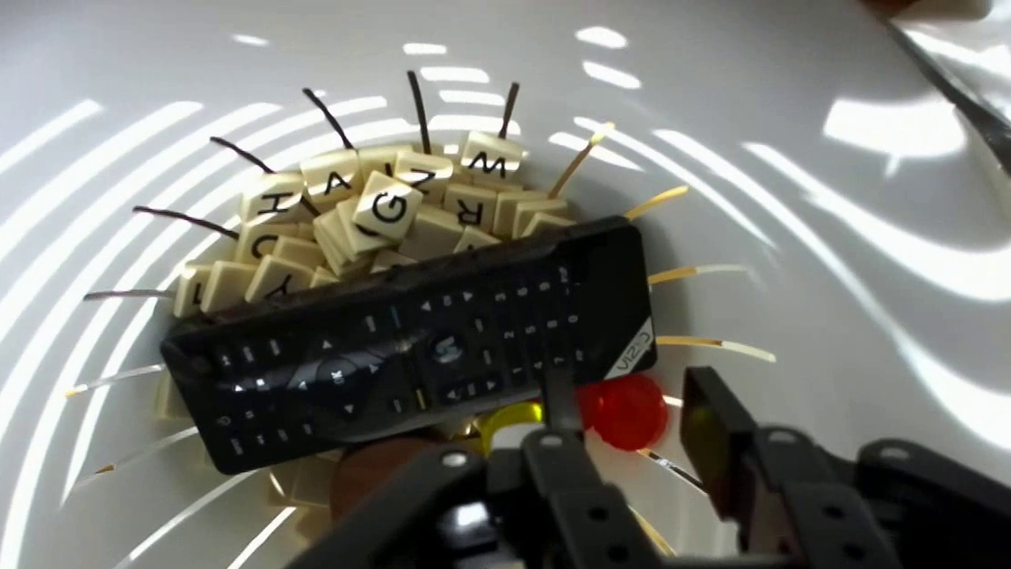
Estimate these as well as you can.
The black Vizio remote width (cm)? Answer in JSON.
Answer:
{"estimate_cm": 5.5}
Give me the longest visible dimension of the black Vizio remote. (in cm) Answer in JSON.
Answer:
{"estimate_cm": 15.8}
